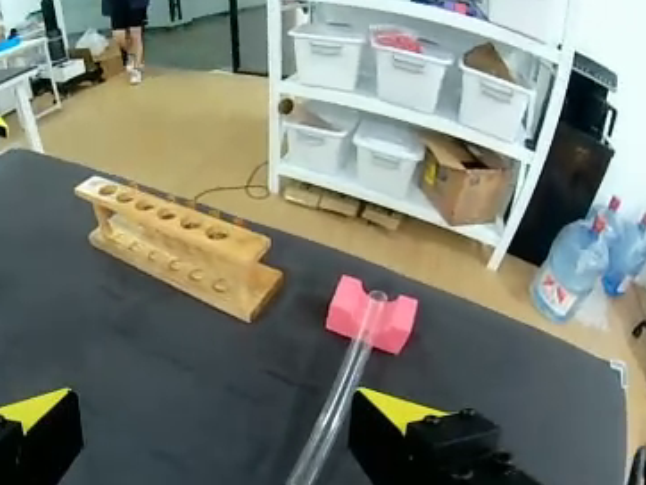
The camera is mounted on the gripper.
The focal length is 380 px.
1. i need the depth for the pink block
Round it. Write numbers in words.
thirty-four centimetres
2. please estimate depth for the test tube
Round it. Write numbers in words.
twenty-nine centimetres
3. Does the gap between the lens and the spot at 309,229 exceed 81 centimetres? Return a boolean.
true
